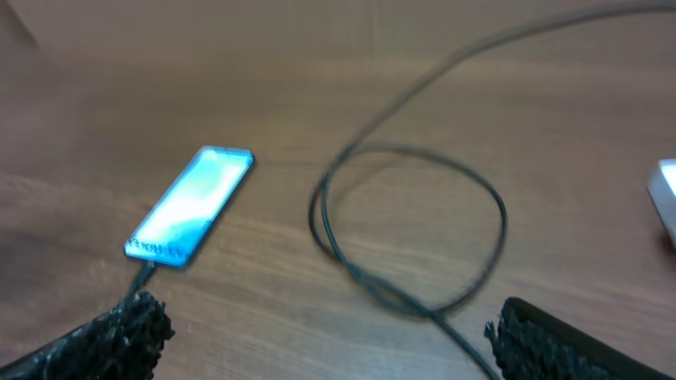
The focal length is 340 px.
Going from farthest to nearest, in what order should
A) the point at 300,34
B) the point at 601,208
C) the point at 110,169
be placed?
1. the point at 300,34
2. the point at 110,169
3. the point at 601,208

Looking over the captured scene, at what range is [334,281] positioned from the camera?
290 millimetres

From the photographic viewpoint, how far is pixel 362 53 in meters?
0.583

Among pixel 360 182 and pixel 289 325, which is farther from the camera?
pixel 360 182

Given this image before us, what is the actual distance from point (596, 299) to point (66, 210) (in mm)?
529

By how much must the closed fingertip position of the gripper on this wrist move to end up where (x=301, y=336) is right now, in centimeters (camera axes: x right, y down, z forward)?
(-2.5, 7.8, 16.6)

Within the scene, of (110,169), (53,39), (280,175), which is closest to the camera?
(280,175)

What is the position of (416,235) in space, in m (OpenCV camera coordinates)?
(0.074, 0.043, 0.311)

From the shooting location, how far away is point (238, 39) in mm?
647

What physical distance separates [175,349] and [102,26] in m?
0.763

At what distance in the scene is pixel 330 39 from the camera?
1.936 ft

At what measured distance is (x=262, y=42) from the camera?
0.635 metres

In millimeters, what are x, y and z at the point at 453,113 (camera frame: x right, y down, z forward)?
(150, -95, 433)

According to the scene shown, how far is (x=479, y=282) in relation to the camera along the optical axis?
0.896 ft

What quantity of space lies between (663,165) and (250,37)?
2.044 feet

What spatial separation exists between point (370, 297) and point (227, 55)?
0.557m

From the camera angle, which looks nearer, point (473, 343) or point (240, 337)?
point (473, 343)

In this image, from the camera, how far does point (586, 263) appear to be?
0.274m

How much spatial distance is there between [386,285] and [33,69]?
0.885 metres

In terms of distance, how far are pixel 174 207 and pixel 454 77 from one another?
0.408 m

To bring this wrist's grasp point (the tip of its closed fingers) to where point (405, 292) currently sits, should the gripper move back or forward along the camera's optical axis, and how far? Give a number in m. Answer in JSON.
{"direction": "forward", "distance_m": 0.179}

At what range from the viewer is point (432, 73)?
0.509 metres

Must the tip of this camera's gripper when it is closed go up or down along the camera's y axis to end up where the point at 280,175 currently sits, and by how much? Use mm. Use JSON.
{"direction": "up", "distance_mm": 49}

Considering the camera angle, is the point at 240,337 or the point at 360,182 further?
the point at 360,182

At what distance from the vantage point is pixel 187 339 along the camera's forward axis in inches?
10.60

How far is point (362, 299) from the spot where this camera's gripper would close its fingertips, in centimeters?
19.0

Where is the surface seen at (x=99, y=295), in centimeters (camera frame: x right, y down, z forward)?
(-21.3, 9.7, 30.8)
